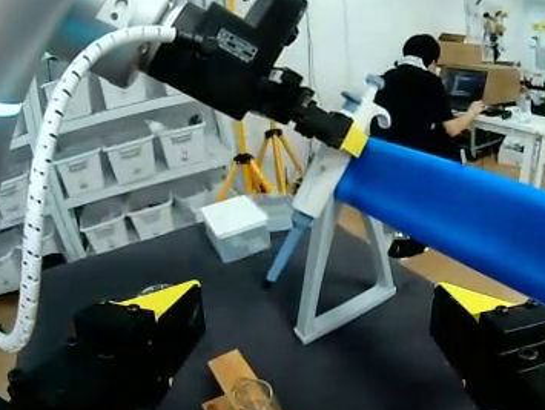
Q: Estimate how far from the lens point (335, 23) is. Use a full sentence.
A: The range from the camera to point (335, 23) is 244.5 centimeters.
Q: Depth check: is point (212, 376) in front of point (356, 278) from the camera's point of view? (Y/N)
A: Y
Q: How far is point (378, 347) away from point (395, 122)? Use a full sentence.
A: Taking depth into account, point (378, 347) and point (395, 122) are 128.7 centimeters apart.
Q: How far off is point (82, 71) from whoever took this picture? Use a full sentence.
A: The camera is separated from point (82, 71) by 11.5 centimeters.
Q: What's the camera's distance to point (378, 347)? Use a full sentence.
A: Judging by eye, point (378, 347) is 37.4 centimeters from the camera.
